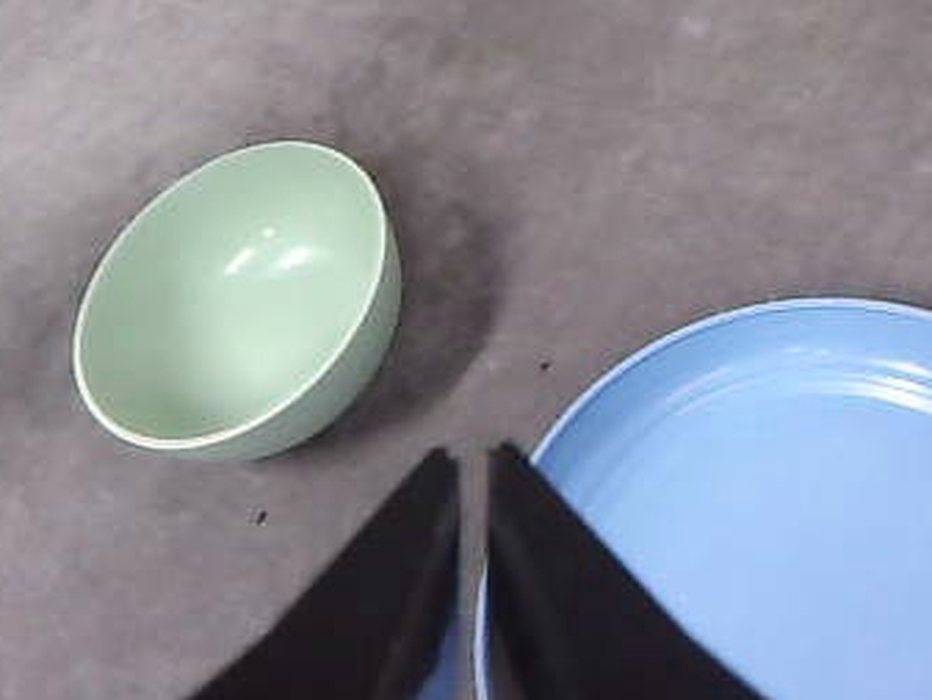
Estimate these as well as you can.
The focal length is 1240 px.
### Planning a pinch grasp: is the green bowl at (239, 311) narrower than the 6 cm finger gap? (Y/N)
N

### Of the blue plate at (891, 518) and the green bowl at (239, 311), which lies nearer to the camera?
The blue plate

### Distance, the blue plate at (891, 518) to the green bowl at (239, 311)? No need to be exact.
29 cm

